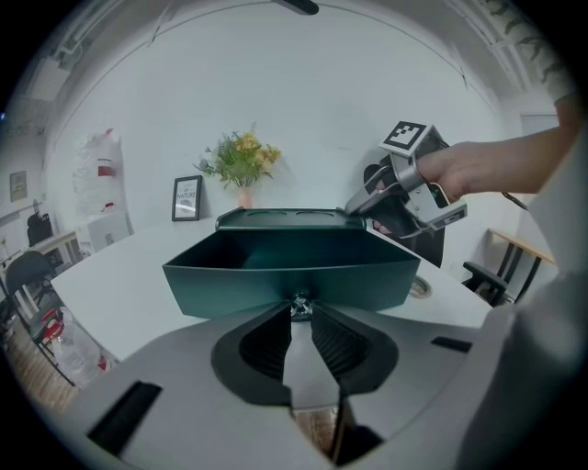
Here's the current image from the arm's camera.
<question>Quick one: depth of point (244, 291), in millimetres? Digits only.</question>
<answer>112</answer>
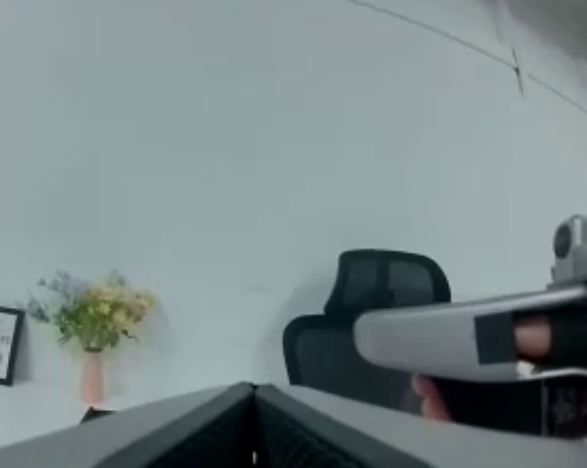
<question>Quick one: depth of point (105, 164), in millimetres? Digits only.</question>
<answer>779</answer>
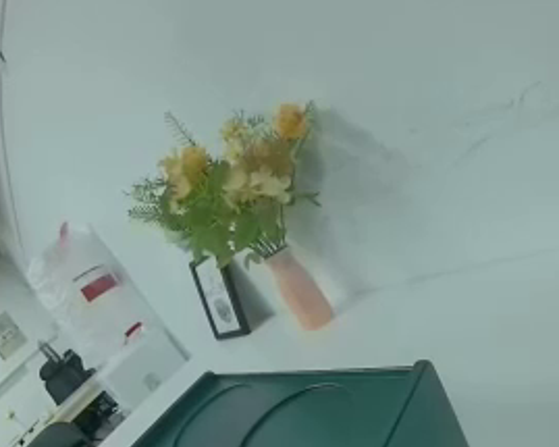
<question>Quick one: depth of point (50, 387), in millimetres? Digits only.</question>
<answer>2660</answer>
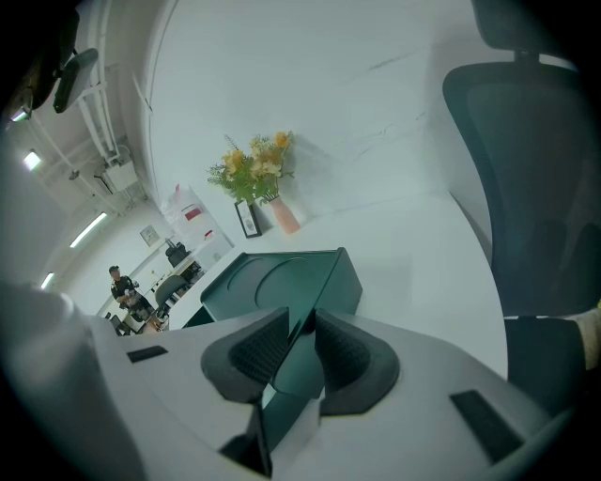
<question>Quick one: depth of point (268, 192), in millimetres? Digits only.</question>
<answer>387</answer>
